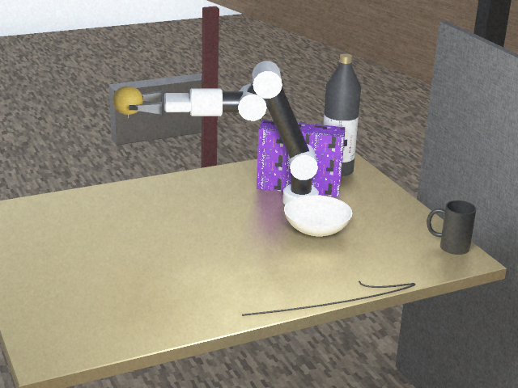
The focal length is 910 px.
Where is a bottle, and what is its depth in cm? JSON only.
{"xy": [344, 107], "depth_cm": 226.4}
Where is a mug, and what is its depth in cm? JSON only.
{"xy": [455, 226], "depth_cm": 198.8}
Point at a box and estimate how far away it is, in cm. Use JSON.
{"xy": [278, 158], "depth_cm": 222.3}
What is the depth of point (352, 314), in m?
1.836
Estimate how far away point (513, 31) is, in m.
4.976
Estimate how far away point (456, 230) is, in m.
1.991
